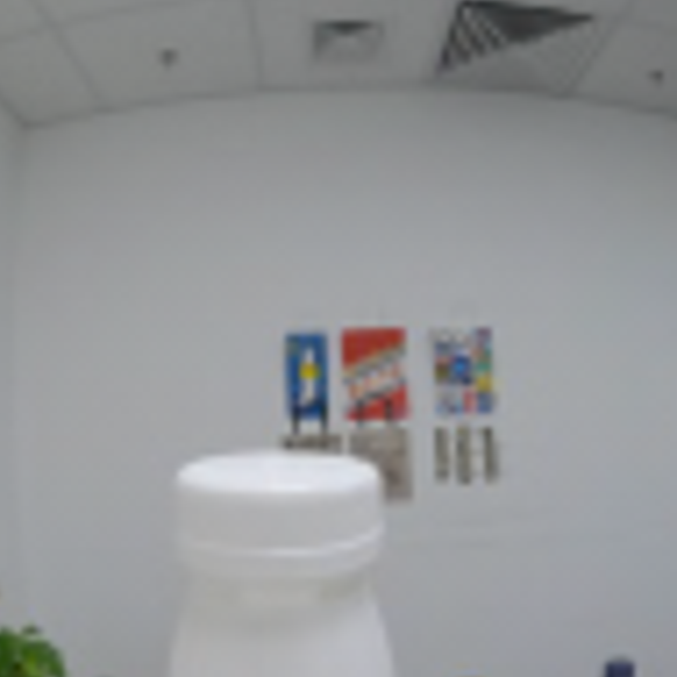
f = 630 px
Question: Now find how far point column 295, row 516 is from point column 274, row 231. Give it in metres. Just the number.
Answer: 2.057

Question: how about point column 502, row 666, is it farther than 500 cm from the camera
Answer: no

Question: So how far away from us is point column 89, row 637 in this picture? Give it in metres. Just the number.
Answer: 1.833

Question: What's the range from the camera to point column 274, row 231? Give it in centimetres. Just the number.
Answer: 209.3

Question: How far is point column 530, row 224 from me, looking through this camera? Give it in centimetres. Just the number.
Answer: 214.0

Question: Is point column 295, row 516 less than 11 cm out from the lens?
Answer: yes

